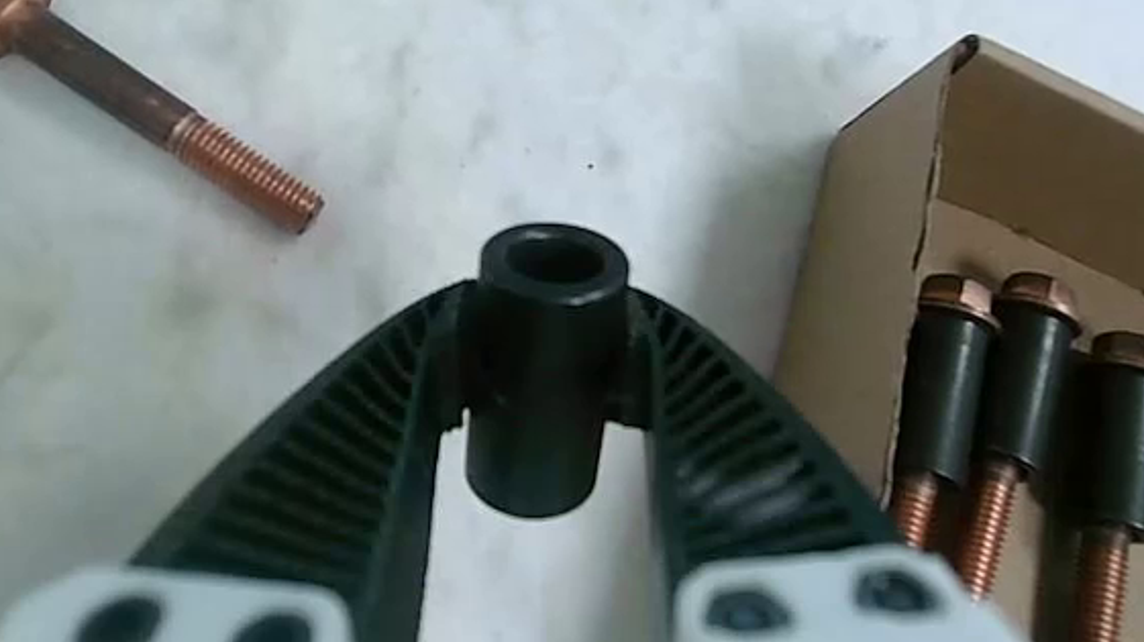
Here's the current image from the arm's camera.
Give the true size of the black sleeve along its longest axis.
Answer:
~1.7 inches
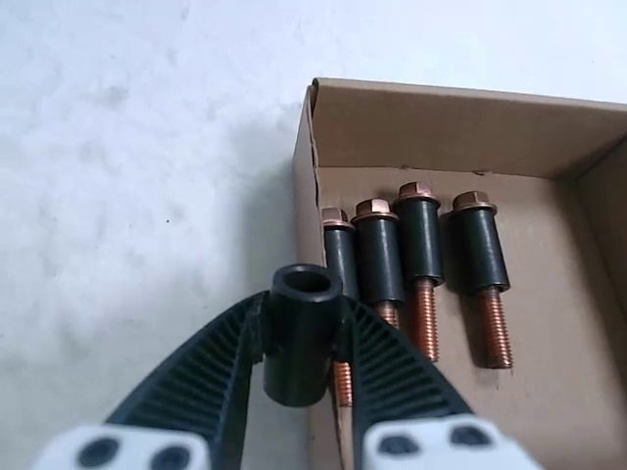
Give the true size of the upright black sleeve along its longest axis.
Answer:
~1.7 inches
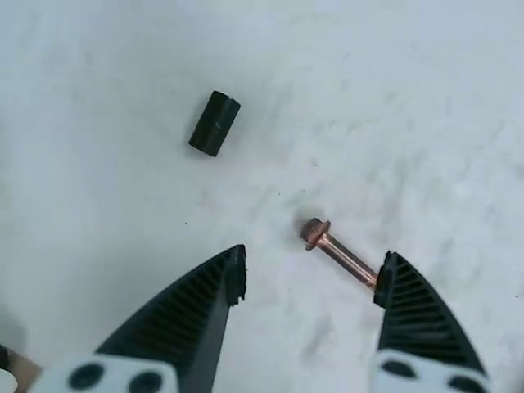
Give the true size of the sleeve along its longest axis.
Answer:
~1.4 inches
